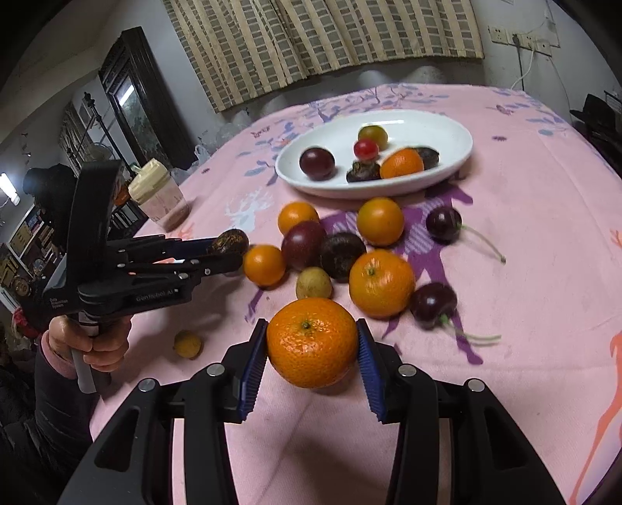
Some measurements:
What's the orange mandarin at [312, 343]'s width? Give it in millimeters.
42mm

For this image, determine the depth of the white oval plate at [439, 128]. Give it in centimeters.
26.6cm

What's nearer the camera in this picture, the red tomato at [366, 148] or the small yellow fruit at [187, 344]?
the small yellow fruit

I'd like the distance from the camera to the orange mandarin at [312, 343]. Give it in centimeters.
9.8cm

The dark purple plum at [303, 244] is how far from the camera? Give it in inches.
7.0in

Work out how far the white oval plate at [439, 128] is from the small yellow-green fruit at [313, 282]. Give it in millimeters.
294mm

